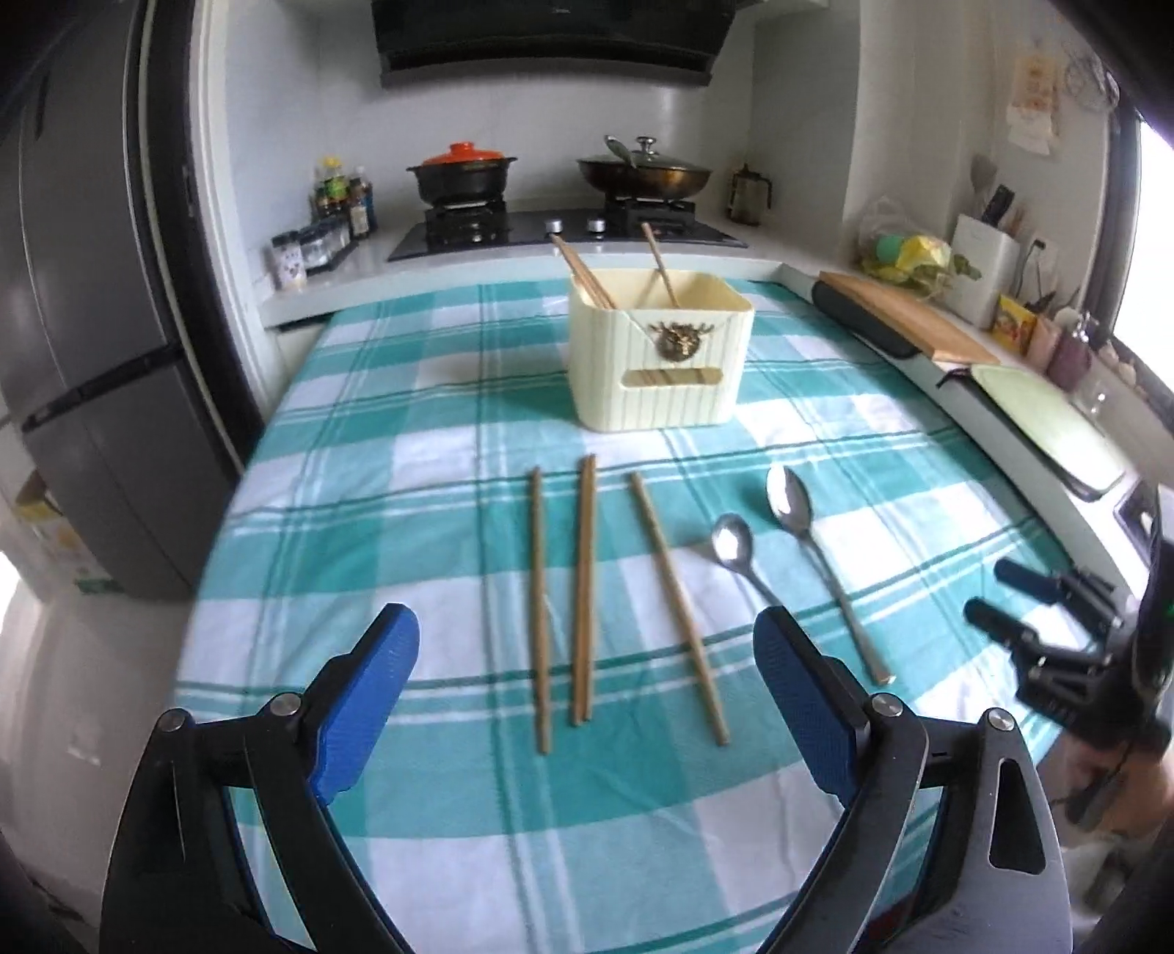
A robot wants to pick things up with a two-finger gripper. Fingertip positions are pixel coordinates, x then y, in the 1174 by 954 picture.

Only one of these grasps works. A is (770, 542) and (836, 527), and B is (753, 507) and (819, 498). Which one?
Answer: B

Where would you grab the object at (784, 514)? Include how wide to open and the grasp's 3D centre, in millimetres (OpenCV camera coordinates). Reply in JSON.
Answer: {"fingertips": [[752, 504], [817, 495]], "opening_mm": 68, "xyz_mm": [172, 12, 356]}

